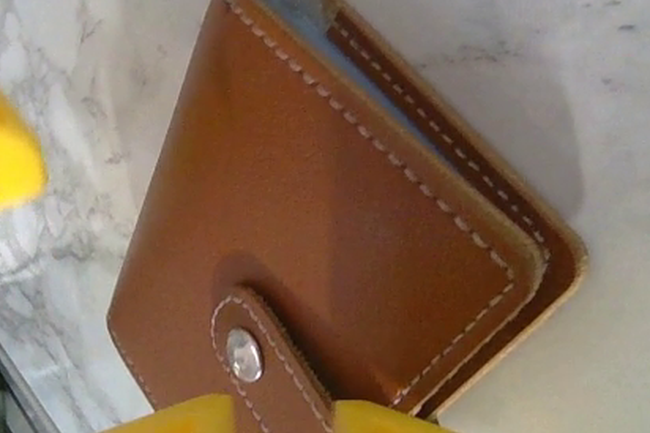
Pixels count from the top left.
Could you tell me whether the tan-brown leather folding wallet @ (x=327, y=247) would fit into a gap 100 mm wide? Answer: yes
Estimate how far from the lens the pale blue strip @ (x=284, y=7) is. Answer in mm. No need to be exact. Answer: 101 mm
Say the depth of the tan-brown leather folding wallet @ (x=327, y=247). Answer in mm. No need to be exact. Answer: 94 mm
